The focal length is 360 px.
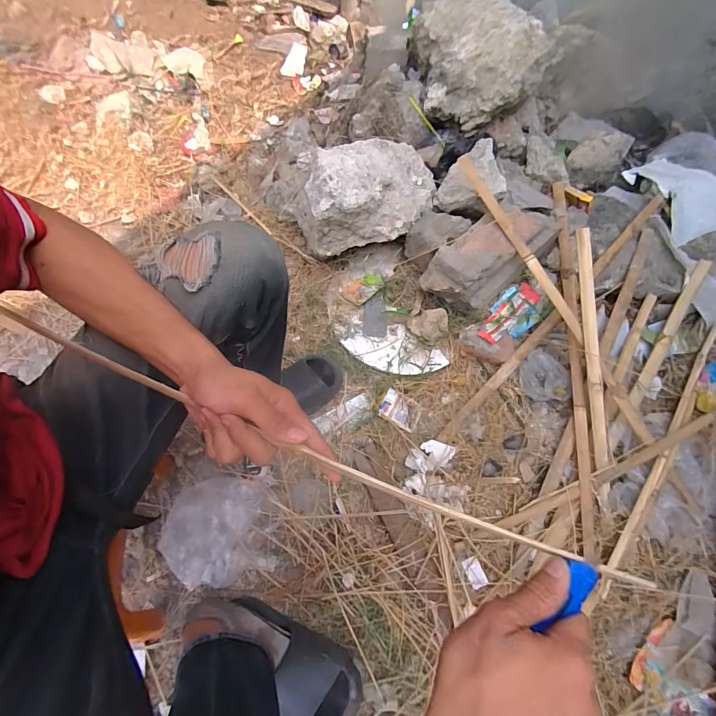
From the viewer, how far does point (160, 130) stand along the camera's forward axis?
1.055m

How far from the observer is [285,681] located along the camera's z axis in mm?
575

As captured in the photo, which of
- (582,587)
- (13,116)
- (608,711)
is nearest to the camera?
(582,587)

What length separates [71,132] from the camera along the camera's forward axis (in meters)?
1.019

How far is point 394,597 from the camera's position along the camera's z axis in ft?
2.147

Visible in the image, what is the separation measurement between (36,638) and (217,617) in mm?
300

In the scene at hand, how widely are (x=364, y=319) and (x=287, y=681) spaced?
711mm

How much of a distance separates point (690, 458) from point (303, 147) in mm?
1252

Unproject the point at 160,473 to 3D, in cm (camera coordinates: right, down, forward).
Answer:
(-42.1, 24.6, 76.0)

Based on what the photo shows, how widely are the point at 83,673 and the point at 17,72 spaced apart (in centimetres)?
155.6

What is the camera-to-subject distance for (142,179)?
99.6 cm

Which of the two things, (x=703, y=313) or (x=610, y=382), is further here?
(x=703, y=313)

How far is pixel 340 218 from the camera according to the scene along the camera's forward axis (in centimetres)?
79.3

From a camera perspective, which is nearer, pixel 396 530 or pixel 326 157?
pixel 396 530

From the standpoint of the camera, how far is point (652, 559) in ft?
2.328

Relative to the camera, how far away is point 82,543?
0.425 metres

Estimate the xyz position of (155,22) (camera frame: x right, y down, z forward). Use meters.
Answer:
(-0.667, -1.104, 1.175)

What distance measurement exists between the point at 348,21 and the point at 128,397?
1503mm

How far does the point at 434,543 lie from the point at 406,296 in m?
0.564

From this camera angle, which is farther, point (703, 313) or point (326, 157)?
point (703, 313)

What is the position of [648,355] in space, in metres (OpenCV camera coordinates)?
(0.695, -0.005, 0.854)

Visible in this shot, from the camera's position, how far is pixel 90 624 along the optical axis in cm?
36.4

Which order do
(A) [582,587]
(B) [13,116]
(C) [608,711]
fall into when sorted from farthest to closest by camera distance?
(B) [13,116] > (C) [608,711] > (A) [582,587]
